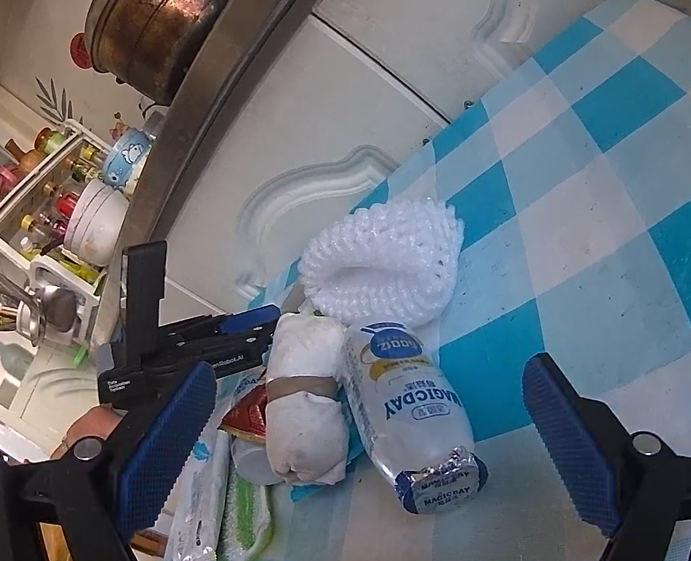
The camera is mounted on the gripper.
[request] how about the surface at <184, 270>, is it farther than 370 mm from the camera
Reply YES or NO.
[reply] YES
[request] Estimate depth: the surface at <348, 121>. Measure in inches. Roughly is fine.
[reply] Its depth is about 14 in.
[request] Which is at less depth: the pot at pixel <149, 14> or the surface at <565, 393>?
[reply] Pretty sure it's the surface at <565, 393>.
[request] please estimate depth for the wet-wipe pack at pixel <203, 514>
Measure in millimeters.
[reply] About 237 mm from the camera.
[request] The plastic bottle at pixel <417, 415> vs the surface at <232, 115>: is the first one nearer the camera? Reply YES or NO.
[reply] YES
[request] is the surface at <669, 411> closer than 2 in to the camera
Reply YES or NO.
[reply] NO
